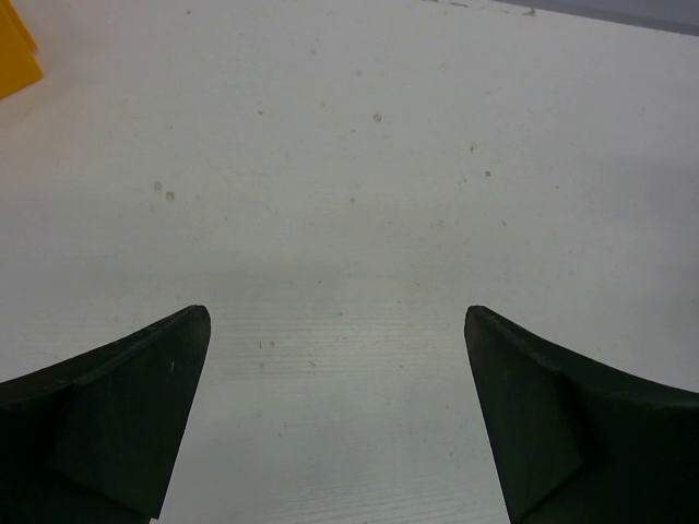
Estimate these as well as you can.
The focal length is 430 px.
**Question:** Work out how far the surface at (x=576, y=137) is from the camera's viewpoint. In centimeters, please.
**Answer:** Roughly 41.7 cm from the viewpoint.

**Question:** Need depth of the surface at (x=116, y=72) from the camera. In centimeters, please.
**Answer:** About 32.3 cm from the camera.

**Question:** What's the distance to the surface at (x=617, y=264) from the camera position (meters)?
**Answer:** 0.384 m.

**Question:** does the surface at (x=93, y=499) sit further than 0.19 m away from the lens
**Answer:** nope

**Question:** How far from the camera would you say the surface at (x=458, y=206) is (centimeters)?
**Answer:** Roughly 35.9 cm from the viewpoint.

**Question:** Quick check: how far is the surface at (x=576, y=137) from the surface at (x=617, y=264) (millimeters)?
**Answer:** Straight line: 132 mm.

